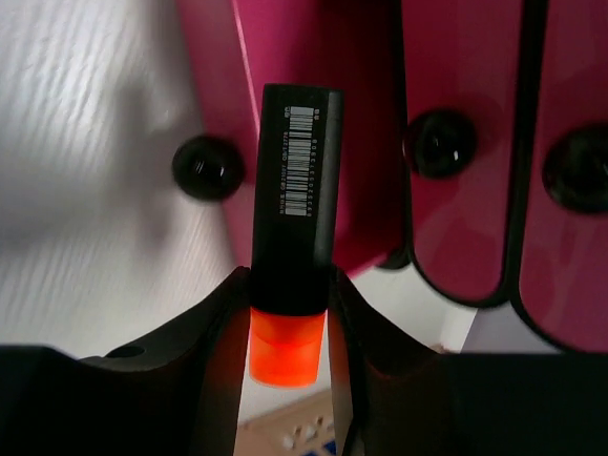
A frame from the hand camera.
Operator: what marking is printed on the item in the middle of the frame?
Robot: It has a white barcode with small characters beside it.
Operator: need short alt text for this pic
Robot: A dark gripper holds a black and orange stick-like item near dark pink panels with round black knobs.
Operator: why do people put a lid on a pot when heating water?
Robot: The lid traps heat and steam, so the water boils faster.
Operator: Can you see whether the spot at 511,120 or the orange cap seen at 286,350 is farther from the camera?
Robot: the spot at 511,120
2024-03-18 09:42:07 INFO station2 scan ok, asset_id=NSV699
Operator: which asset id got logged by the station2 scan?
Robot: The logged asset id is NSV699.
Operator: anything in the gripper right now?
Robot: Yes, it's holding a black stick-shaped item with a bright orange end.
